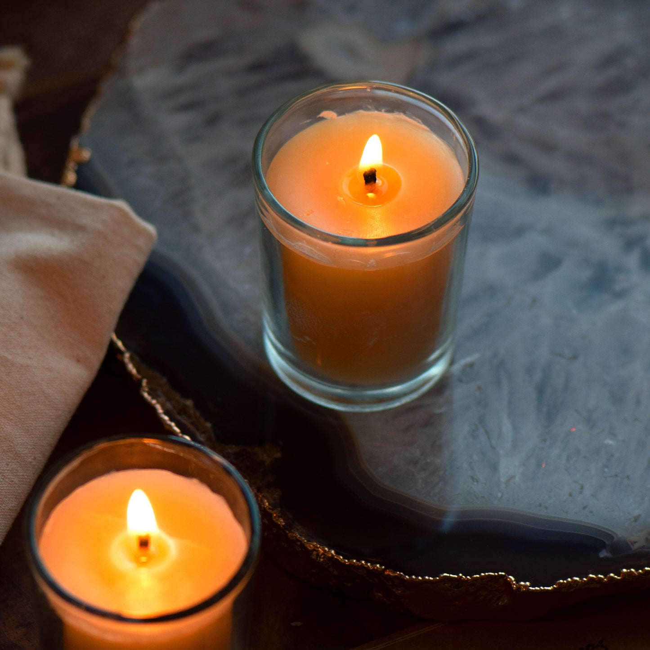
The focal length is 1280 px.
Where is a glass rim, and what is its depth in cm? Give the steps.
Location: (114, 615)
Endpoints: (24, 529), (260, 535)
Size in the image = √((260 - 24)² + (535 - 529)²) = 236 px
Physical size ≈ 4.8 cm
Distance = focal length × physical size / size in the image = 1280 × 4.8 / 236 = 26.0 cm
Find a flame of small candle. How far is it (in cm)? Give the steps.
Location: (371, 158)
Endpoints: (366, 182), (375, 133)
Size in the image = √((375 - 366)² + (182 - 133)²) = 50 px
Physical size ≈ 1.2 cm
Distance = focal length × physical size / size in the image = 1280 × 1.2 / 50 = 30.7 cm
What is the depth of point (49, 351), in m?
0.329
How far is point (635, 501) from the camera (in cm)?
32.0
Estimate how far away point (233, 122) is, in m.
0.395
